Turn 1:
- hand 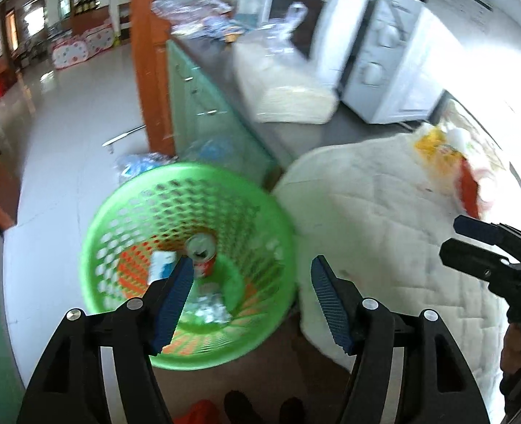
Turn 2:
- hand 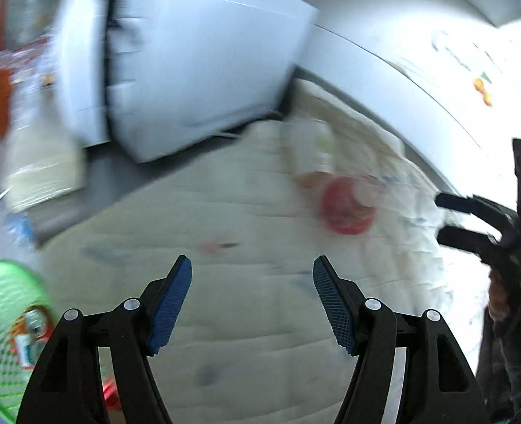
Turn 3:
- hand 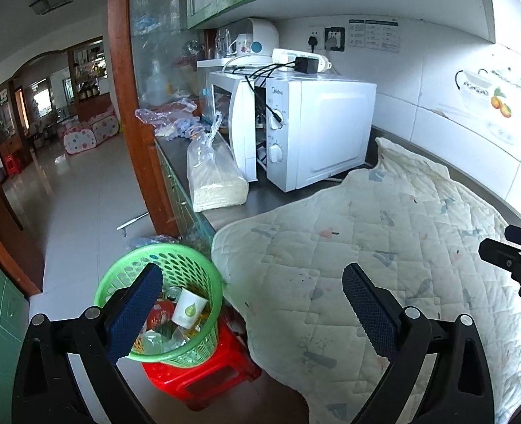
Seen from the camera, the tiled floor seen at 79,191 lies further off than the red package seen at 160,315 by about 145.9 cm.
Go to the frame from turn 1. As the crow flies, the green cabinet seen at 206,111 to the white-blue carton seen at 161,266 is 35.8 cm.
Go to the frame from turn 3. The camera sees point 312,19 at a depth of 55.5 cm.
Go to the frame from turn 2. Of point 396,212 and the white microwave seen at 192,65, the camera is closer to the white microwave seen at 192,65.
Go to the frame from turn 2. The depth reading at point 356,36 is 30.3 cm.
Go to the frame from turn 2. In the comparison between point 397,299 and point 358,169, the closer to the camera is point 397,299.
